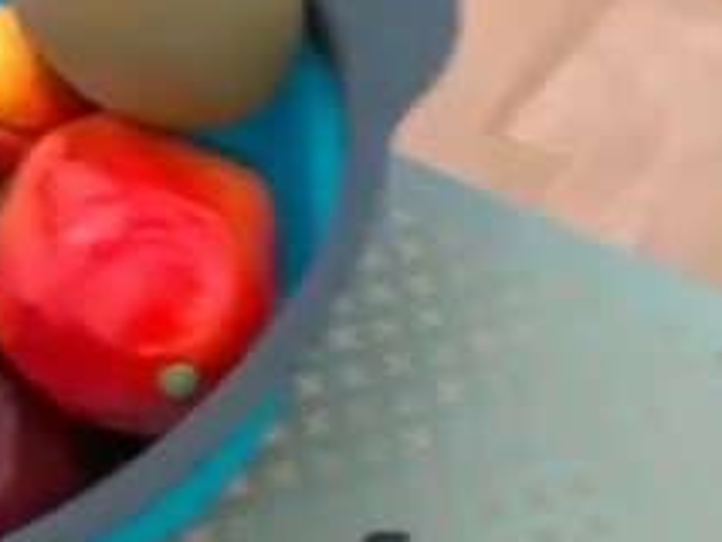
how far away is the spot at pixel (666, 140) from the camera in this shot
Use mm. 508 mm
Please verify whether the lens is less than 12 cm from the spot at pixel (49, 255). no
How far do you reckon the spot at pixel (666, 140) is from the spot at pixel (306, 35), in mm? 301 mm
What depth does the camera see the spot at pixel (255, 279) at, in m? 0.207 m
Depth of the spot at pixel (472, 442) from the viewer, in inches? 10.3 in
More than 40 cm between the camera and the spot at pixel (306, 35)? no
